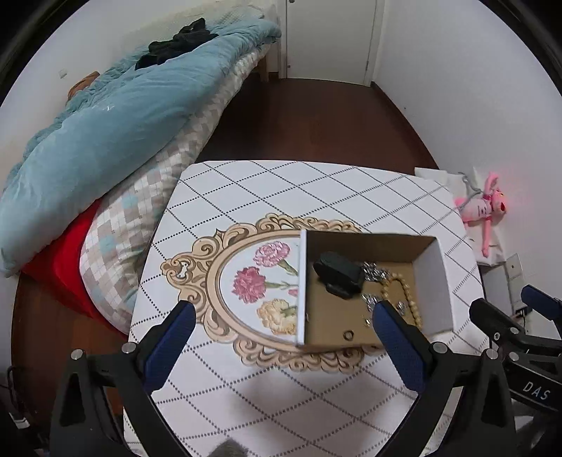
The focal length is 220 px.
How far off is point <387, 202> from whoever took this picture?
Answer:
34.0 cm.
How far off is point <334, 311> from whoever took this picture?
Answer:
25.2 cm.
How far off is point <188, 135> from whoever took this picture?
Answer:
44.8 cm.
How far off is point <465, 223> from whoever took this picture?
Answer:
62.7 cm.
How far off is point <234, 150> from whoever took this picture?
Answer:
109.2 cm.
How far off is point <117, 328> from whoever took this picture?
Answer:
32.5 cm.
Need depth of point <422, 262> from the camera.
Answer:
25.5 cm.
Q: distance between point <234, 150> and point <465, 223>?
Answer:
117.3 cm.
